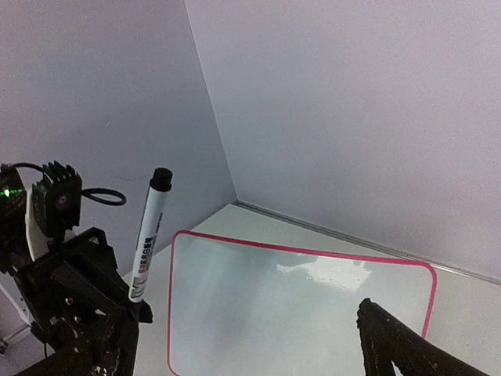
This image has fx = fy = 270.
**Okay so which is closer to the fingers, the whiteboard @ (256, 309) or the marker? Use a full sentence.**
In the comparison of the whiteboard and the marker, the gripper's nearest is the marker.

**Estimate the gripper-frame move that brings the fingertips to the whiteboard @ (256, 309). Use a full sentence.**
The fingertips will meet the whiteboard @ (256, 309) after a gripper-frame move of 1.4 cm right, 23.6 cm down and 19.1 cm forward.

